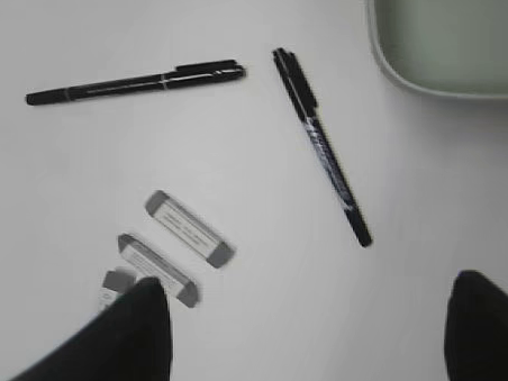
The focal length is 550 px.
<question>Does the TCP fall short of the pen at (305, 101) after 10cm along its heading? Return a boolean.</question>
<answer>true</answer>
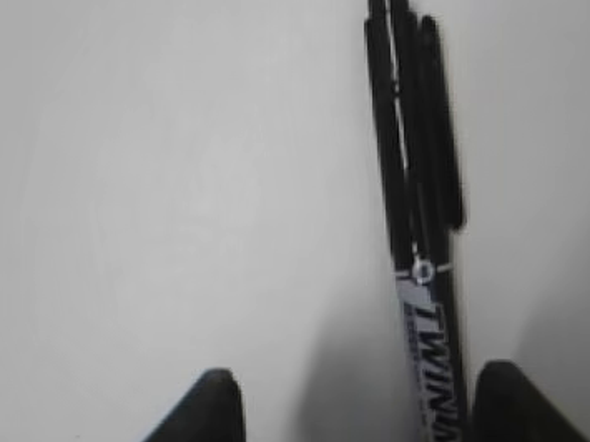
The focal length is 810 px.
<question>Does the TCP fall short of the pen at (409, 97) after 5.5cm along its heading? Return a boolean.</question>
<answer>false</answer>
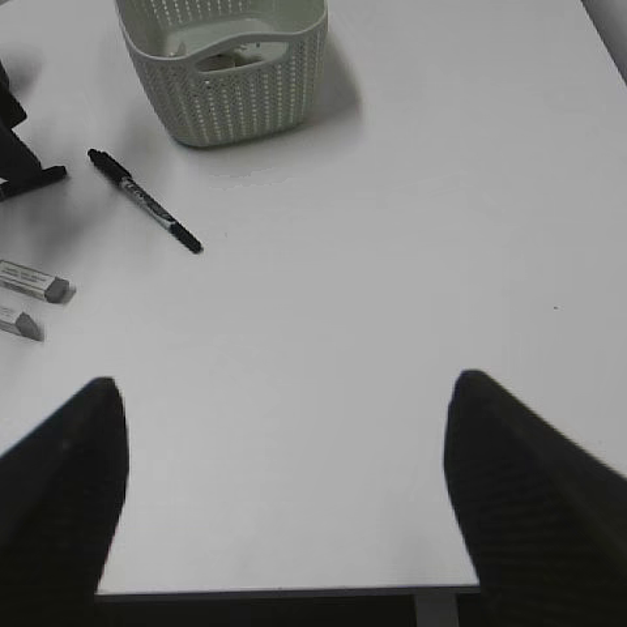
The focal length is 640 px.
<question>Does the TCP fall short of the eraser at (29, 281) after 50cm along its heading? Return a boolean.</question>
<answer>false</answer>
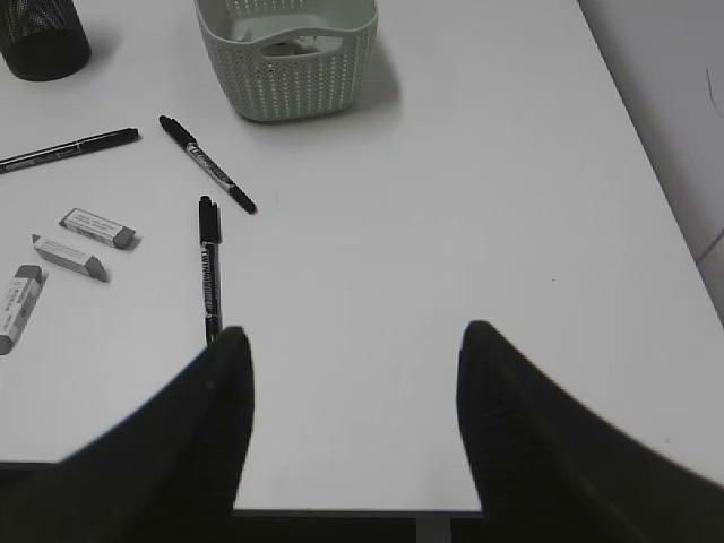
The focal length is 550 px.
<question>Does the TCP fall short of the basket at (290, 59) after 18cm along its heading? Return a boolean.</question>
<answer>true</answer>
